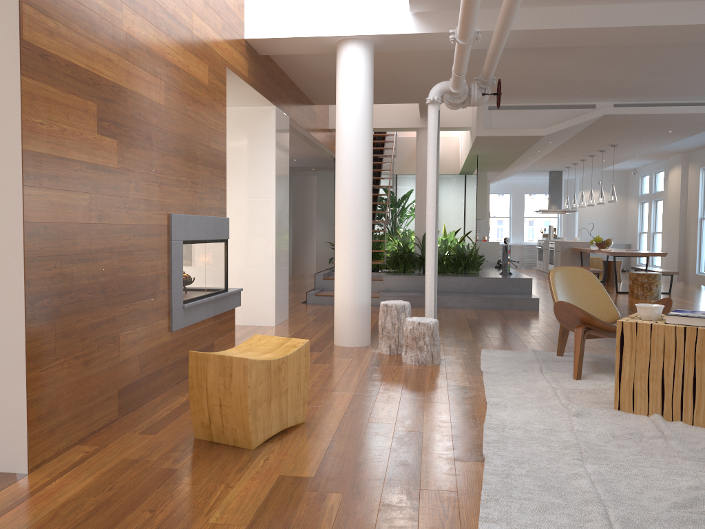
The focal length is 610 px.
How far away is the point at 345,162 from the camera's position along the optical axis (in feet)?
17.1

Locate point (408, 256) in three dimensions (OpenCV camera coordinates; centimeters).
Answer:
(86, -12, 932)

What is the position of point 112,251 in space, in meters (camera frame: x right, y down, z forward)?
(-1.22, -0.06, 3.11)

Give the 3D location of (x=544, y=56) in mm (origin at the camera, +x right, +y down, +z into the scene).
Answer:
(1851, -2010, 5893)

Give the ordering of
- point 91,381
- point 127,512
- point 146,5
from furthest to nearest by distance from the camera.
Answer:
point 146,5, point 91,381, point 127,512

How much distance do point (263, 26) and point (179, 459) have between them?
3808mm

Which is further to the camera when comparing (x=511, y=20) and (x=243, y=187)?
(x=243, y=187)

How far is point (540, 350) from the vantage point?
16.8ft

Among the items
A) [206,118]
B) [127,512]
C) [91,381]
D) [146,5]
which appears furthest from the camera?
[206,118]

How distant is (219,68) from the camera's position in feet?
15.1

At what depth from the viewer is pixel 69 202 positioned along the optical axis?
2737 millimetres

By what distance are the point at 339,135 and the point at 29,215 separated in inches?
124

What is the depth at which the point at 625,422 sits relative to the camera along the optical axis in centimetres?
323

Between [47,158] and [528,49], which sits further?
[528,49]

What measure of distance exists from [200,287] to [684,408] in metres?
3.08

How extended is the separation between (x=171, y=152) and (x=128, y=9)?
0.86 metres

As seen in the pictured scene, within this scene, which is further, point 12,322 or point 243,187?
point 243,187

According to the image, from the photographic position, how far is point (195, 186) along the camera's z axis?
13.7ft

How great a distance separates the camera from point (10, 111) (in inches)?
95.1

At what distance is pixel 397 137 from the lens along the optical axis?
13533 mm

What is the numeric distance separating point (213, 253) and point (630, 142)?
830 cm

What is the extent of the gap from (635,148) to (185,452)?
34.2 ft

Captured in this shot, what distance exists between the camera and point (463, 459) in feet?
8.82
